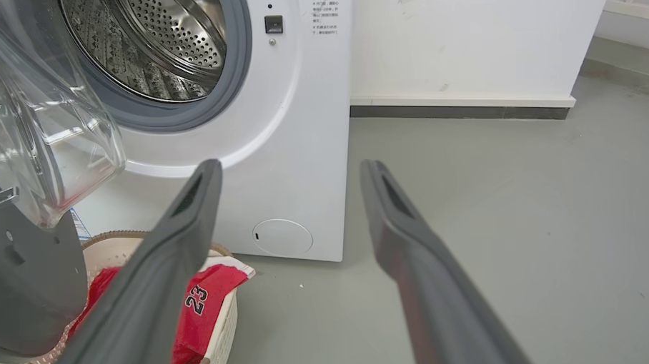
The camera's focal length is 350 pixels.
Query: Which is closer: pixel column 255, row 282, pixel column 249, row 18?
Result: Pixel column 249, row 18
Query: how far away is pixel column 642, row 139 from the camera in this shot
Result: 1.076 m
Query: From this vantage point, how far off is pixel column 446, row 135?
Result: 1.092 m
Query: how far pixel column 249, row 18 from pixel column 255, row 282
Result: 0.495 m
